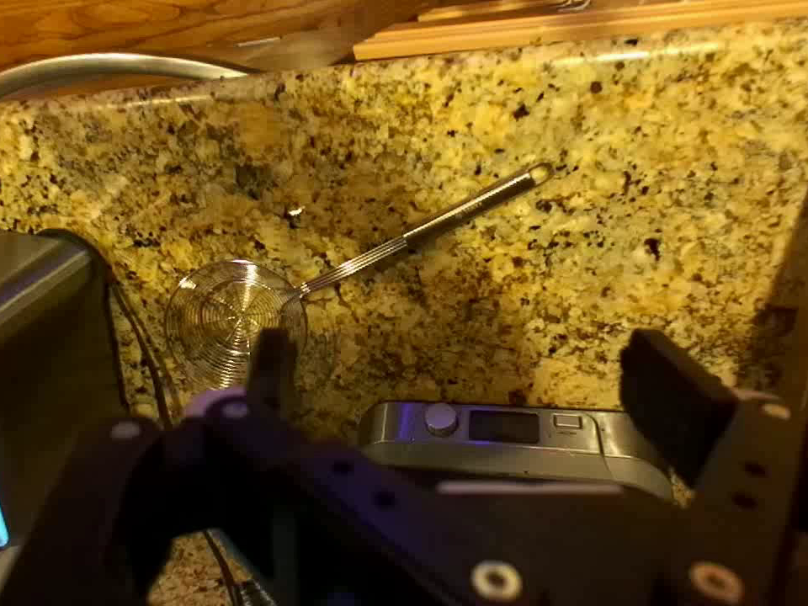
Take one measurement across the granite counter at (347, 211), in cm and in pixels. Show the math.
True size ≈ 34.6 cm
Endpoints: (332, 68), (369, 405)
Size in pixels = √((369 - 332)² + (405 - 68)²) = 339 px
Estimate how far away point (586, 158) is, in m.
0.50
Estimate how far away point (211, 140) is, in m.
0.57
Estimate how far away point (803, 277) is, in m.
0.51
